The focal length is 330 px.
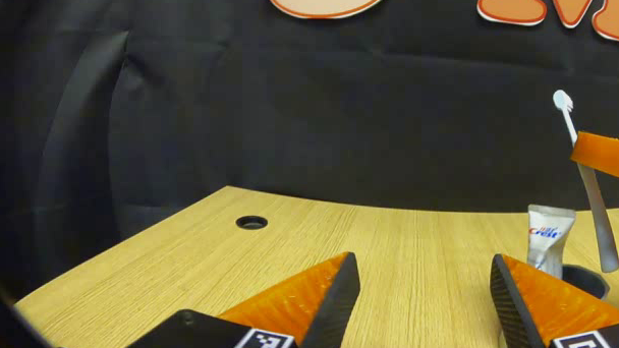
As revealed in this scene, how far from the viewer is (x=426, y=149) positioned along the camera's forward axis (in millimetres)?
561

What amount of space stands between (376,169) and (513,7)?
42.6cm

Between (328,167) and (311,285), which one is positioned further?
(328,167)

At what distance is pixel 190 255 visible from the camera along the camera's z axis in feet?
1.617

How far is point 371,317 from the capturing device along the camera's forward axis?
36.1cm

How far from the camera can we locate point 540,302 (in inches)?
3.53

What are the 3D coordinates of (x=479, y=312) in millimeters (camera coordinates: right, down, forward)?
(185, 206, 331)

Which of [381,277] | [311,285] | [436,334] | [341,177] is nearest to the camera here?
[311,285]

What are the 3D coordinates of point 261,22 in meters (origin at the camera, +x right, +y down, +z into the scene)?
(-0.118, -0.333, 0.595)

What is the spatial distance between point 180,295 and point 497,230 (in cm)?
53.4

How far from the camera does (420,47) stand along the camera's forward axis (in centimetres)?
49.4

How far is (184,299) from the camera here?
38.9cm

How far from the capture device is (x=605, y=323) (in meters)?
0.063

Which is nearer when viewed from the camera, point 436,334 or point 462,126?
point 436,334

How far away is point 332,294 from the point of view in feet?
0.405

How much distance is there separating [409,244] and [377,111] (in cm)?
27.3

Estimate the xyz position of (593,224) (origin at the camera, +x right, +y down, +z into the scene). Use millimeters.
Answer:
(533, 149, 459)

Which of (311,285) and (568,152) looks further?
(568,152)

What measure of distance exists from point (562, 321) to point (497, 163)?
52.6 cm

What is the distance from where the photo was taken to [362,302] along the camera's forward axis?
39.0cm

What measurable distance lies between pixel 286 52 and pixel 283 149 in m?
0.218

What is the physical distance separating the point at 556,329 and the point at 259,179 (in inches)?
26.62

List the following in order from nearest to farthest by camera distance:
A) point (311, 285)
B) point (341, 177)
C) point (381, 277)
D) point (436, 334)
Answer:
point (311, 285), point (436, 334), point (381, 277), point (341, 177)
